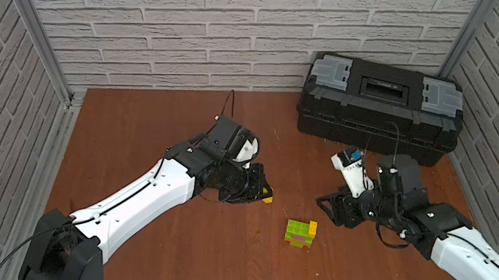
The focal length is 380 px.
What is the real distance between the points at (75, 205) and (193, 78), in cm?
51.1
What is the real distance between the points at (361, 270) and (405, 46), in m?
0.66
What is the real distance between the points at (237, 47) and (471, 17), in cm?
63.4
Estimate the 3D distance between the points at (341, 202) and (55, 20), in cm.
88.8
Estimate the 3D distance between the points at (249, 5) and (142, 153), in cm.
50.9
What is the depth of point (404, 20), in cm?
106.0
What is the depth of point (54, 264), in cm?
48.3
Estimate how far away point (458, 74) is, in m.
1.14
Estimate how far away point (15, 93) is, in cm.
97.7
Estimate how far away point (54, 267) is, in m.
0.48
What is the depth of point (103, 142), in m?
1.12
